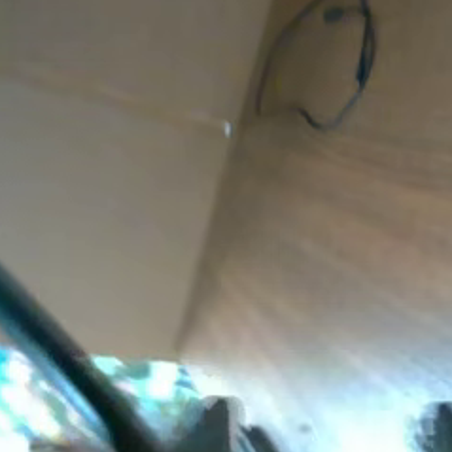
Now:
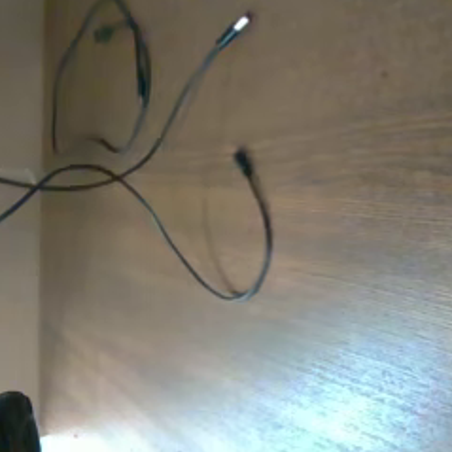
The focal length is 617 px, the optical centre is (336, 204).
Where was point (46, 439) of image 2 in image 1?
[178, 366]
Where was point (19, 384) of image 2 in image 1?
[167, 313]
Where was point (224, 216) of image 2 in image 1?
[414, 219]
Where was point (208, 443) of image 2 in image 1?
[339, 425]
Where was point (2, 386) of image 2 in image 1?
[154, 307]
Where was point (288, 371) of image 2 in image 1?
[443, 388]
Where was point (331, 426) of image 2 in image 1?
out of view
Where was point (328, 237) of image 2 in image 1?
out of view
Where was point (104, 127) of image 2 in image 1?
[311, 101]
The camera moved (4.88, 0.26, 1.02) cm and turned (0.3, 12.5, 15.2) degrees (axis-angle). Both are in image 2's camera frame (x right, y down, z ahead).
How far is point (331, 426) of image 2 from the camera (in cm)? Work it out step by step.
Match in image 1: out of view, so can't triangulate
Depth by eye ≈ 41.1 cm
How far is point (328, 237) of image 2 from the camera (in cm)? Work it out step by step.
Match in image 1: out of view, so can't triangulate
Depth by eye ≈ 41.3 cm
